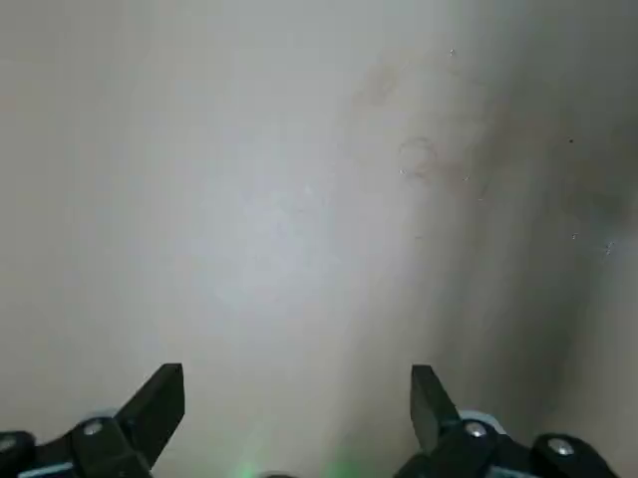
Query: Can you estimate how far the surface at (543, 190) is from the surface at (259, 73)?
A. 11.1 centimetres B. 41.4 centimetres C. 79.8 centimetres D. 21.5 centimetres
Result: B
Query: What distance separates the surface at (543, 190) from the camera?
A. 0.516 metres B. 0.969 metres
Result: A
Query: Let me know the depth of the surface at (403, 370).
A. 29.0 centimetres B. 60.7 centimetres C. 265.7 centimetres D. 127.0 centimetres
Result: B
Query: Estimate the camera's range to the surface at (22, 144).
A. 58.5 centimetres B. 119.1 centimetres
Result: A
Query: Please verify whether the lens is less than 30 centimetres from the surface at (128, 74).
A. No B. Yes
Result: A
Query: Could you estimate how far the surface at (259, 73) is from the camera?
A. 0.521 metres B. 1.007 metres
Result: A
